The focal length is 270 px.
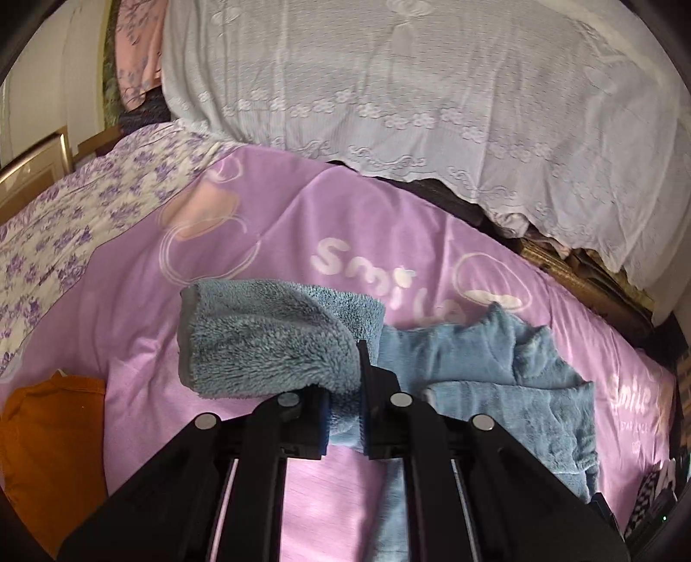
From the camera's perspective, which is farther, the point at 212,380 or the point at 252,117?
the point at 252,117

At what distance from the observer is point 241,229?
0.364 metres

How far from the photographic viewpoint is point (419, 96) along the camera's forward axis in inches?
17.23

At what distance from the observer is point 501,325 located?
0.993 ft

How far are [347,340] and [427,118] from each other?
547 millimetres

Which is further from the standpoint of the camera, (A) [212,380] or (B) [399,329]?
(B) [399,329]

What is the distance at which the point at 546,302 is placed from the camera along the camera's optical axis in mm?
378

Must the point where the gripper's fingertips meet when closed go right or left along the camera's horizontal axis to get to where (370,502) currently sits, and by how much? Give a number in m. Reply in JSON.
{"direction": "right", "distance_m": 0.023}

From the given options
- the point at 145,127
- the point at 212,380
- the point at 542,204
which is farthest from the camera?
the point at 145,127

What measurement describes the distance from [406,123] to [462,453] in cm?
58.6

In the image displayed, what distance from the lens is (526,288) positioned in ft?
1.290

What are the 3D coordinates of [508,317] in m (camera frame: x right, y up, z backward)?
(0.220, -0.046, -0.305)

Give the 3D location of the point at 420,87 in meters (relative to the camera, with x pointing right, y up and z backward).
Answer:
(0.159, 0.405, -0.422)

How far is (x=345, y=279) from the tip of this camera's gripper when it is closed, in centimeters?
20.9

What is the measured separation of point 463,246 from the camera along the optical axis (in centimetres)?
44.4

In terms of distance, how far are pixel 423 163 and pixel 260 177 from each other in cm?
35.2

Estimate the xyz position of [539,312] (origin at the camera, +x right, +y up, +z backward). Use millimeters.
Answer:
(336, -50, -365)

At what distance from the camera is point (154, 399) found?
18.0 cm

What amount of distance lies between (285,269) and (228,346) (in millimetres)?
242

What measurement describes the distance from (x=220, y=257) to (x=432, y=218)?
14.96 inches

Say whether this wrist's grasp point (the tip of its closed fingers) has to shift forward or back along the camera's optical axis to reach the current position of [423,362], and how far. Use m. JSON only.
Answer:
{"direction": "forward", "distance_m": 0.142}

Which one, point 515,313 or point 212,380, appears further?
point 515,313

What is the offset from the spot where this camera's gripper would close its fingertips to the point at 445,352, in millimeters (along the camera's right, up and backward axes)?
(119, -46, -157)

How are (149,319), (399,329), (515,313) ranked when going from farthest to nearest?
(515,313)
(399,329)
(149,319)

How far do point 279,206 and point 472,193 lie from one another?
424 millimetres

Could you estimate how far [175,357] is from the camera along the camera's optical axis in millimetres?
215

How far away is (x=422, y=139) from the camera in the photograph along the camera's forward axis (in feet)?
1.635
